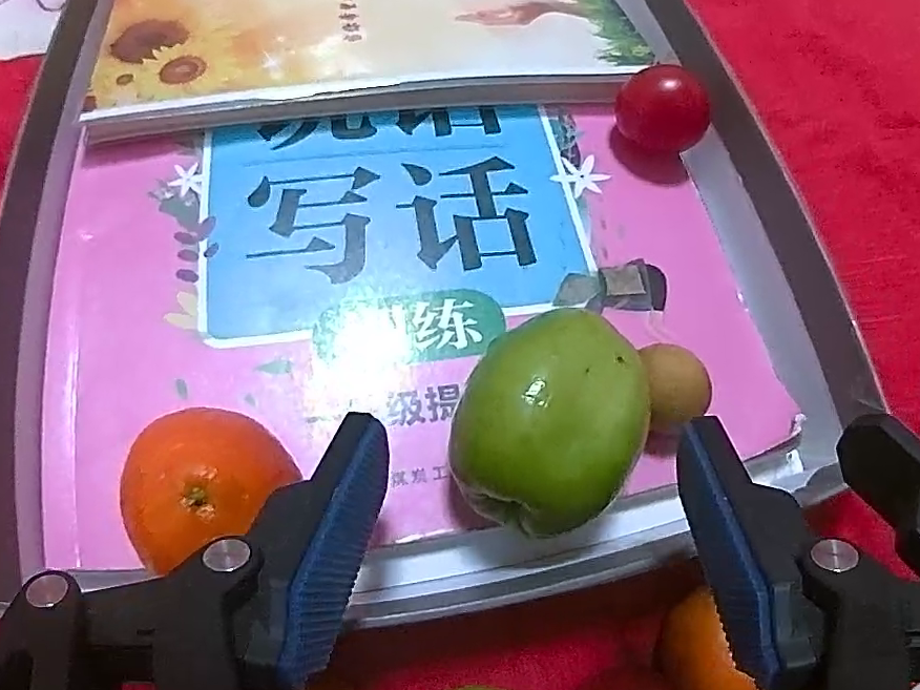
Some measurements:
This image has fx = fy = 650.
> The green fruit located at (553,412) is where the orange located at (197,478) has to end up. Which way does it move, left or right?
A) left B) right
B) right
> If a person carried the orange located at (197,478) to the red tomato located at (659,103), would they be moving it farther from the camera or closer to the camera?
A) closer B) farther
B) farther
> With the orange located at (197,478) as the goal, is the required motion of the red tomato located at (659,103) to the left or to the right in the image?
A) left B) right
A) left
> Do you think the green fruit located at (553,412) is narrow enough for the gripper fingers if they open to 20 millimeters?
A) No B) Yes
A) No
